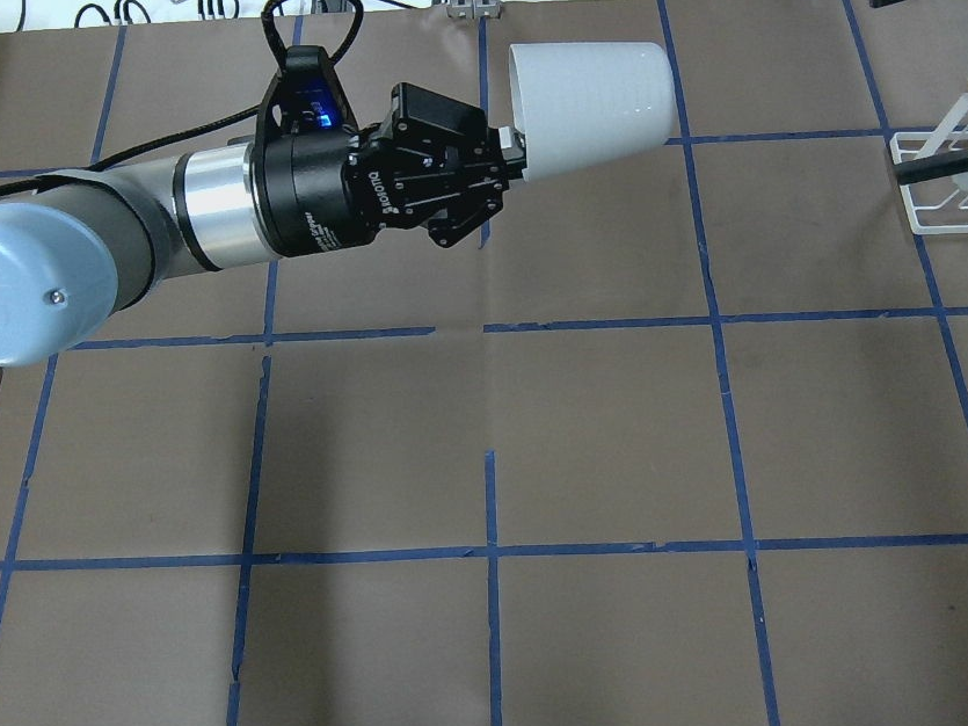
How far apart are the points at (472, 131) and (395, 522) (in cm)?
45.8
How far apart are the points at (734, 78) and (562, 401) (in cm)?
47.8
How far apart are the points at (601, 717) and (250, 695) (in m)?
0.318
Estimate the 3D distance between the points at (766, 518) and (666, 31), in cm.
62.5
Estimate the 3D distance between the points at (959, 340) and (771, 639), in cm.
37.7
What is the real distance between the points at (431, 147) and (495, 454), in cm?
41.7
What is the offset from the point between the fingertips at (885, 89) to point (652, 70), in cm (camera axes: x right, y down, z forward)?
-12.3, -1.1, 0.1
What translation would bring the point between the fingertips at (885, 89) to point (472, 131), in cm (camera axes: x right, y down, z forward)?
-21.8, 1.3, 3.4
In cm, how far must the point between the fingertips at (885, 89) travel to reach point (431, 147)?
24.8
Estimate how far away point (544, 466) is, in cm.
81.8
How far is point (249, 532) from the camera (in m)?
0.802
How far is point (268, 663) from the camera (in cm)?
75.3
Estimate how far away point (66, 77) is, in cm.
107.2
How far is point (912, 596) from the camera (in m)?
0.748
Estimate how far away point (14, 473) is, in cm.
84.1
